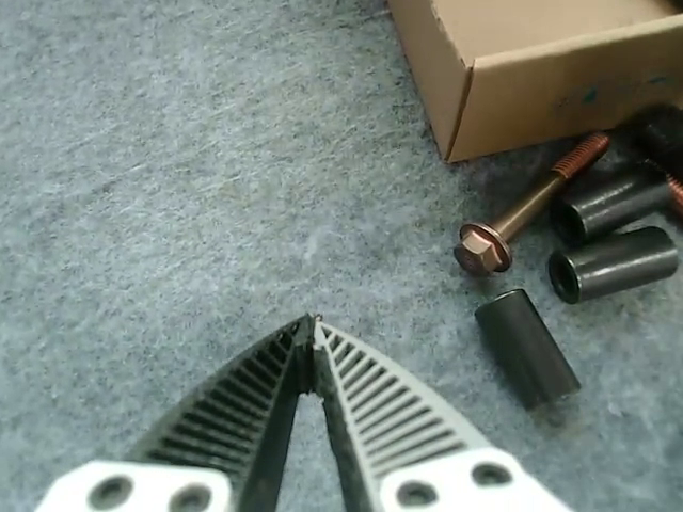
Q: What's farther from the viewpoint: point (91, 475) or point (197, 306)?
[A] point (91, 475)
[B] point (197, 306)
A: [B] point (197, 306)
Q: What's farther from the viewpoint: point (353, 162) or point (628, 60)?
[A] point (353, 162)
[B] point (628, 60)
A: [A] point (353, 162)
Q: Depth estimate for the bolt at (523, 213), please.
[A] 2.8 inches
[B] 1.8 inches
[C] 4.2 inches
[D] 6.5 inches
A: [D] 6.5 inches
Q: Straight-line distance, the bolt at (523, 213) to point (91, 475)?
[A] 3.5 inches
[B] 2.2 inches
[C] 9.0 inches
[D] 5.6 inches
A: [D] 5.6 inches
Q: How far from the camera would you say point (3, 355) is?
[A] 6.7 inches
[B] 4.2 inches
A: [A] 6.7 inches
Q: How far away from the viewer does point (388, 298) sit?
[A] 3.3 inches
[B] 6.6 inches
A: [B] 6.6 inches
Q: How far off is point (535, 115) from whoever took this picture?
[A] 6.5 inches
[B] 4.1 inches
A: [A] 6.5 inches
